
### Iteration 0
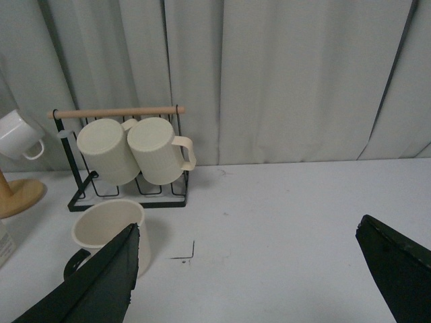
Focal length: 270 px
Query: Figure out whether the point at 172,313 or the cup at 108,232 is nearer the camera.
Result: point at 172,313
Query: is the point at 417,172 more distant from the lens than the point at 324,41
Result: Yes
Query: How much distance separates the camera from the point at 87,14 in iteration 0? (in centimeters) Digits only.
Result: 42
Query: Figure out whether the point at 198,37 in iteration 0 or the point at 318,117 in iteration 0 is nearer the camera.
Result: point at 198,37 in iteration 0

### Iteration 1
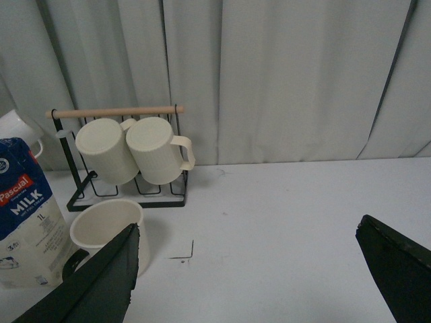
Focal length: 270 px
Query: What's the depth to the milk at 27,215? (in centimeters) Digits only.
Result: 31
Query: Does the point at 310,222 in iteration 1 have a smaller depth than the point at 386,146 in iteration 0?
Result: Yes

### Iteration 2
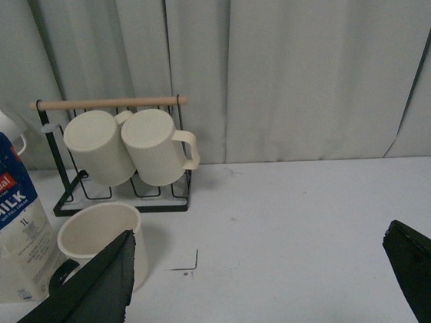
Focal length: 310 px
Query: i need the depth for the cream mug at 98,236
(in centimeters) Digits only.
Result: 40
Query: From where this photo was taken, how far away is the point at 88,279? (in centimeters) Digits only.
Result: 7
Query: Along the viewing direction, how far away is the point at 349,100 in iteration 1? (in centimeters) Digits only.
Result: 53
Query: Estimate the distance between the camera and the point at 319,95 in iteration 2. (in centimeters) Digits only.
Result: 53
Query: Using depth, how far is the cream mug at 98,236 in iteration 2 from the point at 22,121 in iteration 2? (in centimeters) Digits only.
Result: 27
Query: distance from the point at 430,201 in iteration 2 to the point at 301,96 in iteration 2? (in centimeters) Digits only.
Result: 28
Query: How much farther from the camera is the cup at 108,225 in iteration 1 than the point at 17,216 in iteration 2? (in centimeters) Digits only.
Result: 8
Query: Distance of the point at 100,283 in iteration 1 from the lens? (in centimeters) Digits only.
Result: 7
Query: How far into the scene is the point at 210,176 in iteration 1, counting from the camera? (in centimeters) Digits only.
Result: 59
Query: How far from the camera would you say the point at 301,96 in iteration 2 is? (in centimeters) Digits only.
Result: 53
